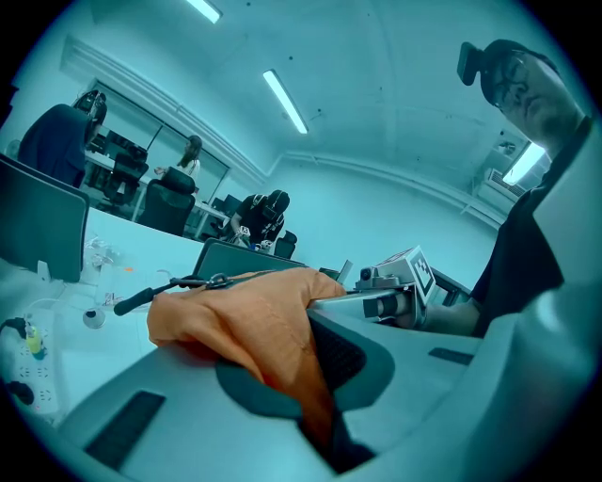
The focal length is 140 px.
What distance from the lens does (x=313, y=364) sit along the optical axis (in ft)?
0.274

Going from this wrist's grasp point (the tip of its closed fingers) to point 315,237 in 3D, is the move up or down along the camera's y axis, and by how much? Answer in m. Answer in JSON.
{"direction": "up", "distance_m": 0.111}

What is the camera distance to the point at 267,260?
26.65 inches

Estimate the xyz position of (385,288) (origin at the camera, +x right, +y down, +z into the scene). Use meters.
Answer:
(0.106, 0.059, 0.157)

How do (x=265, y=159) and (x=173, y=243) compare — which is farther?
(x=265, y=159)

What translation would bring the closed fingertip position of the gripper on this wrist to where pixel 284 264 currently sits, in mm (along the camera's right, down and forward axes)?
(-95, 78, 685)

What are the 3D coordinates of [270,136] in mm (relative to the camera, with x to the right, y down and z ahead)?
(-697, -2486, 2886)

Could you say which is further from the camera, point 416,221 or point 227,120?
point 227,120

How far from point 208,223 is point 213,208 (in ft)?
1.207

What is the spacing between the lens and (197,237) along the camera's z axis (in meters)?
2.539

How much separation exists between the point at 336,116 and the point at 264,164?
74.21 inches

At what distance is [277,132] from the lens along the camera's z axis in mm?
2803

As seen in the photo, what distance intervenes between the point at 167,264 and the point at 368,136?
3.048 metres

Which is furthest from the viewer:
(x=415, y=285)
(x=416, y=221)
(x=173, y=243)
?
(x=416, y=221)

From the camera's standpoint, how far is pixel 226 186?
3065 millimetres

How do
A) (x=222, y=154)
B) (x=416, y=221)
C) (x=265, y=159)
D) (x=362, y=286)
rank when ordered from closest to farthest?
(x=362, y=286) → (x=416, y=221) → (x=222, y=154) → (x=265, y=159)

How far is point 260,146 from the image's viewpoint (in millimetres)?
2824

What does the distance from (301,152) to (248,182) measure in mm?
1516

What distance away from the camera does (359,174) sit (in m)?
2.410

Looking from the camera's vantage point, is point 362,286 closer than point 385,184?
Yes

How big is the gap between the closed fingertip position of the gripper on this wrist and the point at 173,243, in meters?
0.979

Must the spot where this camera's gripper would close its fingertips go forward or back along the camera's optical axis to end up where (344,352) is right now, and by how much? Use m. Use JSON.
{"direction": "back", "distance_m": 0.044}

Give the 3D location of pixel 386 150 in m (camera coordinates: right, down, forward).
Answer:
(1.527, -1.612, 2.044)

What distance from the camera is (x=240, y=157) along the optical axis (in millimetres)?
2637

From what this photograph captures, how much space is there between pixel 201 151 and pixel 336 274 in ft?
11.651

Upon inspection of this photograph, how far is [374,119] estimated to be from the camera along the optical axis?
1.679 m

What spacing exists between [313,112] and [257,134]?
131.4 cm
